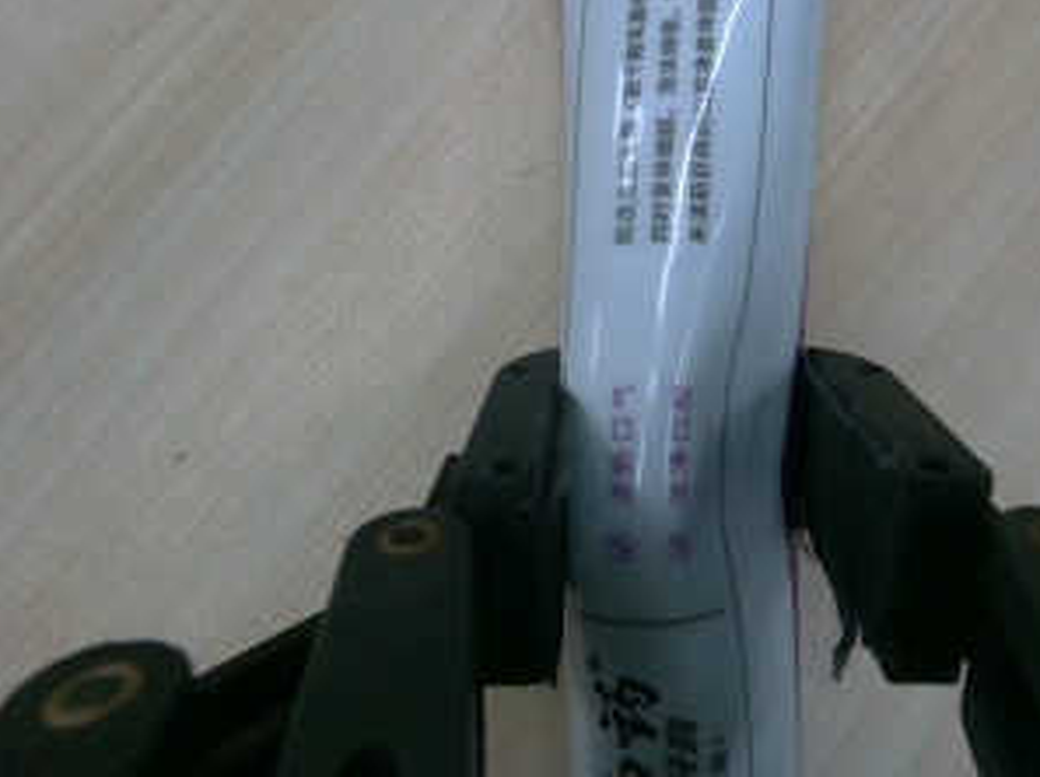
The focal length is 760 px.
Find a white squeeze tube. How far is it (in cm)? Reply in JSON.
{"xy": [691, 8], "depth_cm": 7.7}
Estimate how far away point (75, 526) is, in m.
0.109
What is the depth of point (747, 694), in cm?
8.1
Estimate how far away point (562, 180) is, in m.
0.115
